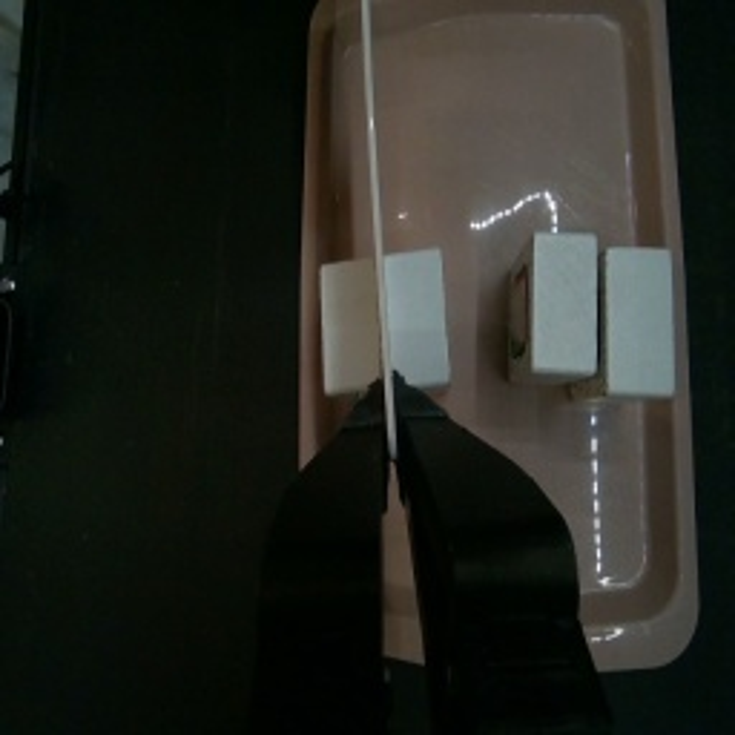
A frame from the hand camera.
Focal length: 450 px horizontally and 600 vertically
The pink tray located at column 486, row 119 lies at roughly 20 cm from the camera.
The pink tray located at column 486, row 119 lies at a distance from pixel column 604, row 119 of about 5 cm.
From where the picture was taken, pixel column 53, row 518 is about 20 cm away.
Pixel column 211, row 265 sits 21 cm from the camera.
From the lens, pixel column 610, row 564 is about 18 cm away.
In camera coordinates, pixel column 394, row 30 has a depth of 21 cm.
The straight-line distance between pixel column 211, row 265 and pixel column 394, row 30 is 12 cm.
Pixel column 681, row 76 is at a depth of 20 cm.
